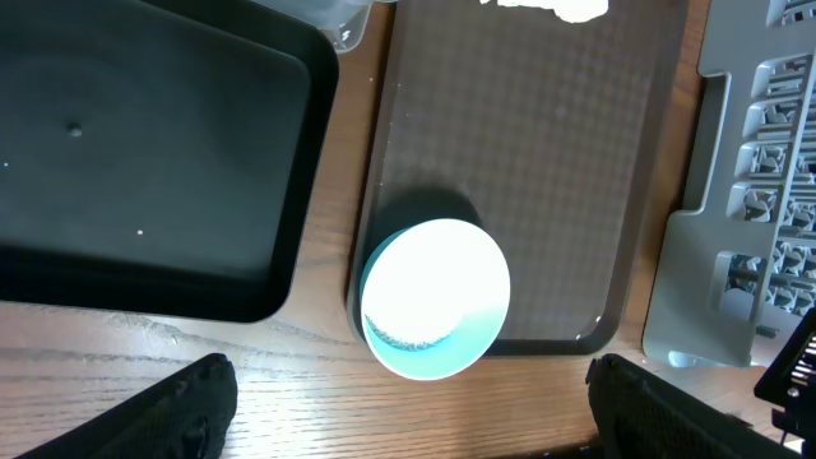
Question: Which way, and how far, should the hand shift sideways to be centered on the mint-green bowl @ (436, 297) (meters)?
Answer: About 0.021 m right.

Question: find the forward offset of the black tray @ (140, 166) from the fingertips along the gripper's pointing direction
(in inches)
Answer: About 6.8 in.

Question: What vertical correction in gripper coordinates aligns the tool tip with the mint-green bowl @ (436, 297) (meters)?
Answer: Move 0.125 m down.

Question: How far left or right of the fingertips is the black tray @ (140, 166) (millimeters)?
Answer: Best guess: 166 mm left.

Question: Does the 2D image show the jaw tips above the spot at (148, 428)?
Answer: Yes.

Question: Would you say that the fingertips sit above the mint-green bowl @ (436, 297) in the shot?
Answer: No.

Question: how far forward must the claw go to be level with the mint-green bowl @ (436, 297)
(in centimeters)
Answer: Roughly 20.7 cm.

